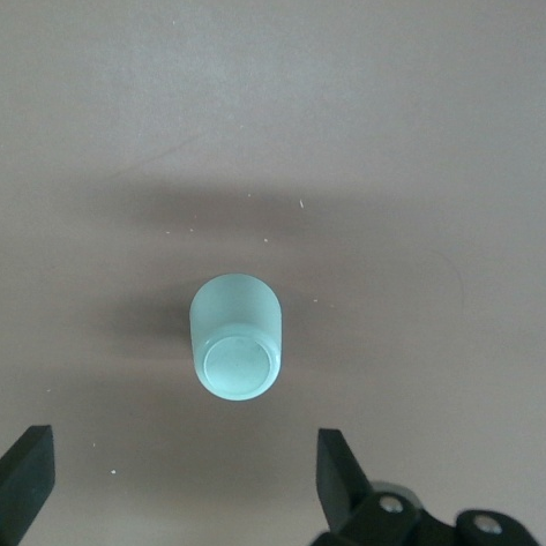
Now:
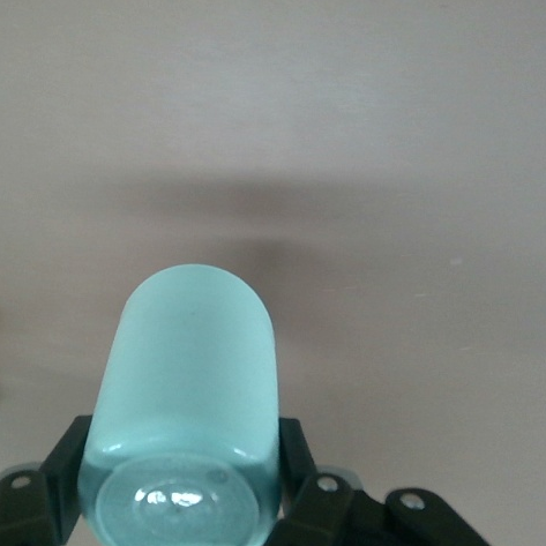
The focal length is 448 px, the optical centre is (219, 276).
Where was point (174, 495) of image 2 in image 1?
moved
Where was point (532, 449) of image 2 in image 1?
[385, 411]
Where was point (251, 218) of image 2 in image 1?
[78, 149]
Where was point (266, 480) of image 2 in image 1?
moved
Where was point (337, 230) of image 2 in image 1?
[173, 165]
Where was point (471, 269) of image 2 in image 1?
[317, 214]
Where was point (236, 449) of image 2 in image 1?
moved
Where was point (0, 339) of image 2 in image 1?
out of view
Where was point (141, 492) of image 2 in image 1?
moved
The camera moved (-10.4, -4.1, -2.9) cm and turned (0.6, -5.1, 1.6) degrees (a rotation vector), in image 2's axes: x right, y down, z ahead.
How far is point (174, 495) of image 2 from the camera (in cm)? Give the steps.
In image 1: it moved, so can't triangulate
Depth by eye ≈ 11.7 cm
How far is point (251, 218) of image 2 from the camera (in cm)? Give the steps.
In image 1: (78, 149)
Lens distortion: small
Corrected for the turn = (78, 149) rotated by (-0.6, 5.1, -1.6) degrees = (118, 160)
Disparity in x = 118 - 251 = -133 px
Pixels from centre = 118 - 219 = -101 px
Depth = (focal length * move right - pixels from centre * move ahead) / disparity = (448 * (-10.4) - (-101) * (-2.9)) / (-133) = (-4659.2 - 292.9) / (-133) = -4952.1 / (-133) = 37.2 cm
